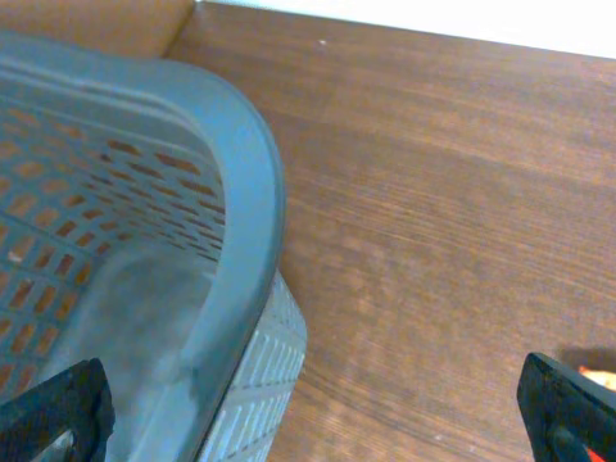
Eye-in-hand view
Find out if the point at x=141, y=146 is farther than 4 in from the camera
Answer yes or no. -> yes
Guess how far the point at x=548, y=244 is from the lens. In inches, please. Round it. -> roughly 15 in
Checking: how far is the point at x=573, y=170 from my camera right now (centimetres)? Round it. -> roughly 39 cm
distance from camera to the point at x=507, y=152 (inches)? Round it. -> roughly 16 in
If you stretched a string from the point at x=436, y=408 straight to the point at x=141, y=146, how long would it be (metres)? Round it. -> roughly 0.30 m
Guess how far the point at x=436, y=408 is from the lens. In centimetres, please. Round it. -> roughly 34 cm
